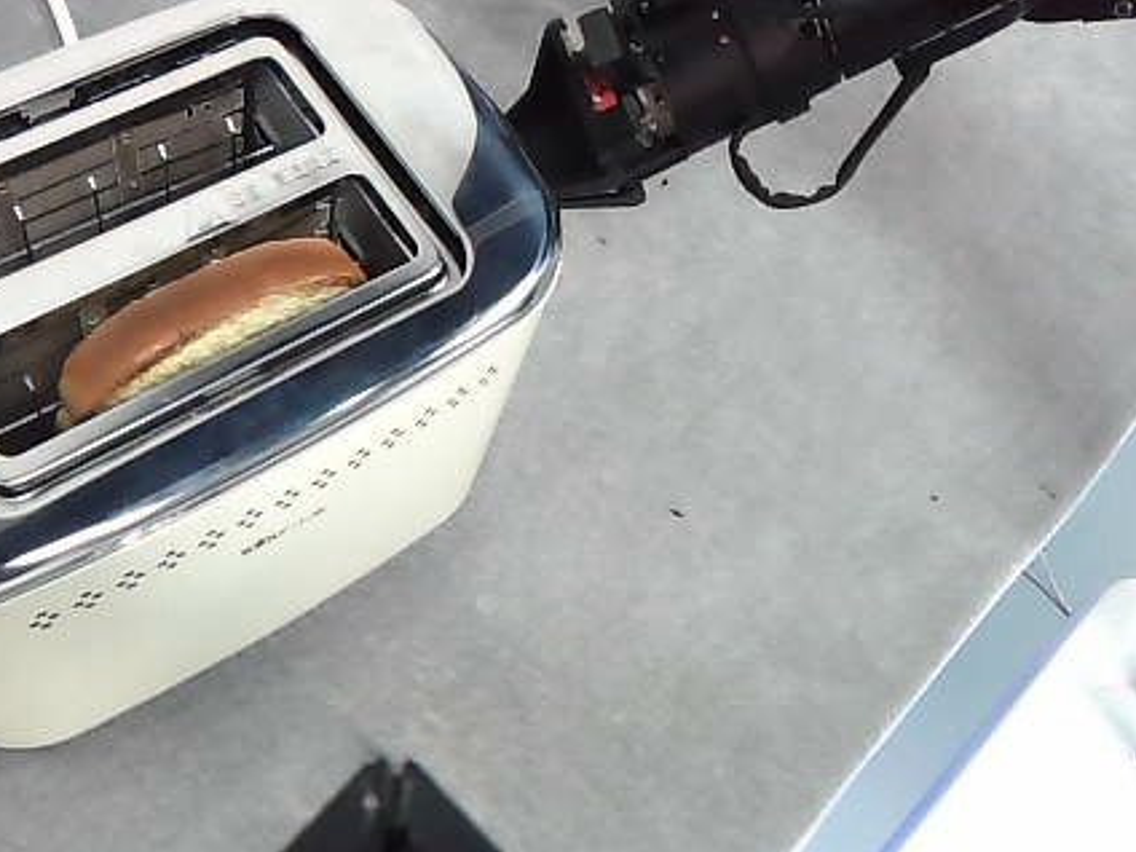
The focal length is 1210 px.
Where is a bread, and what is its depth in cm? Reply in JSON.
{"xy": [194, 320], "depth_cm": 33.8}
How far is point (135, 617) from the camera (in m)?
0.387
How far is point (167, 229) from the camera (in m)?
0.369
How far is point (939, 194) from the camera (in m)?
0.647
